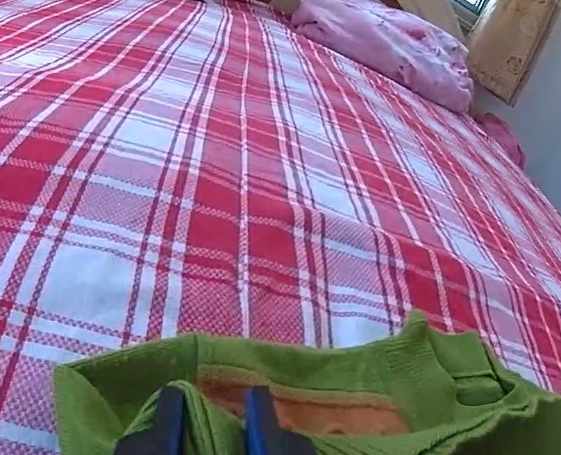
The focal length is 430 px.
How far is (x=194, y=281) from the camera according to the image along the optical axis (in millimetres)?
216

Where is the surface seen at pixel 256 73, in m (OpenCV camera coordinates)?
(-0.029, -0.227, 0.596)

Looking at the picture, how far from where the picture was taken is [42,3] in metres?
0.60

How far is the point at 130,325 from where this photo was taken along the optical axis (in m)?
0.18

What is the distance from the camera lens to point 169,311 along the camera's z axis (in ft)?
0.64

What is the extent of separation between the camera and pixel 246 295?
0.22 m

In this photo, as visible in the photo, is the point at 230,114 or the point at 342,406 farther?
the point at 230,114

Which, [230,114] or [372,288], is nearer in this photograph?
[372,288]

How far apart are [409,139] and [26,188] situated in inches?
21.34

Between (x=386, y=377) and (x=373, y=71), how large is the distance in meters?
1.01

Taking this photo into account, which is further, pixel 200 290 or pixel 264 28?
pixel 264 28

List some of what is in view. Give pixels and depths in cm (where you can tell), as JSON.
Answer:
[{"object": "red plaid bed", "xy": [85, 207], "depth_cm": 22.4}, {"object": "small green knit sweater", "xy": [465, 443]}]

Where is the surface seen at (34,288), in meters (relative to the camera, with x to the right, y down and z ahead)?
(-0.111, 0.025, 0.168)

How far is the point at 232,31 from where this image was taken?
81.0 centimetres

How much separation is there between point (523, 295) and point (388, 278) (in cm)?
19.7

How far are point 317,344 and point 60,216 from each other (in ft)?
0.51

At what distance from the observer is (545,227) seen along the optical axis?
2.183 ft

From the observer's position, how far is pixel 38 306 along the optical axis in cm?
16.2
